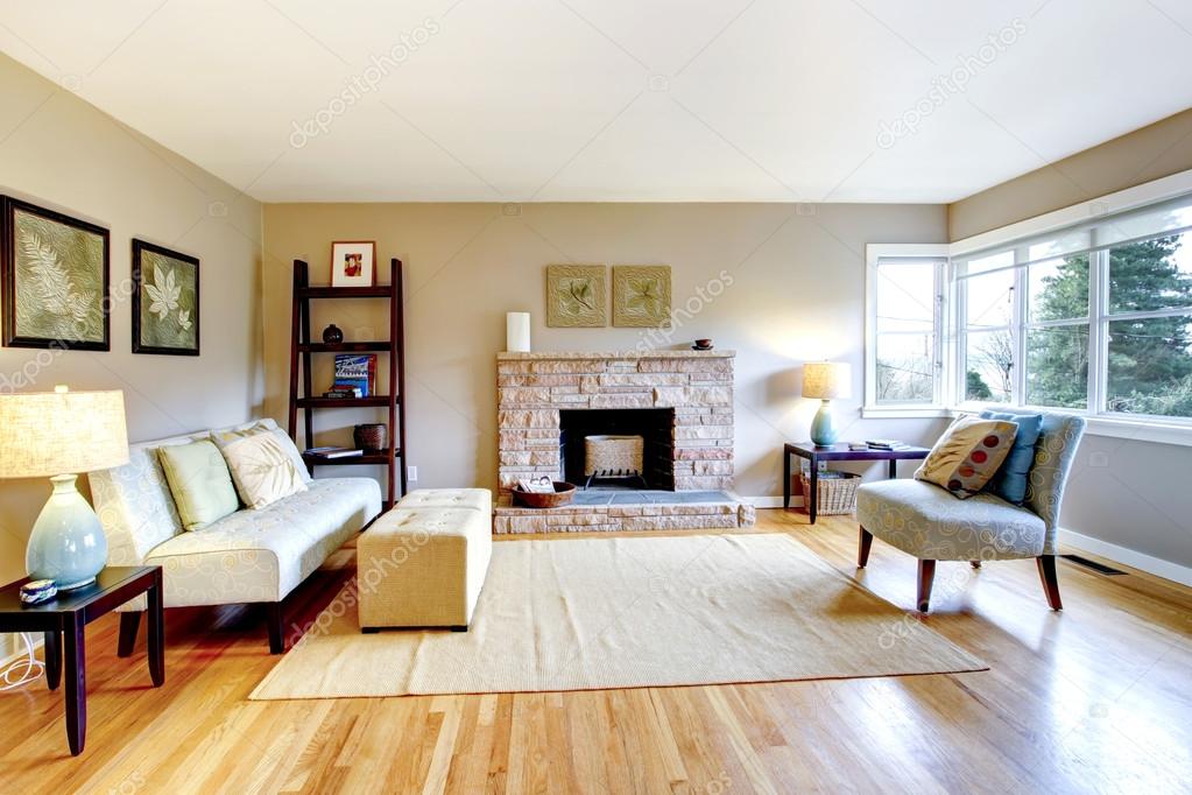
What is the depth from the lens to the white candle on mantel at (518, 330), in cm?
429.3
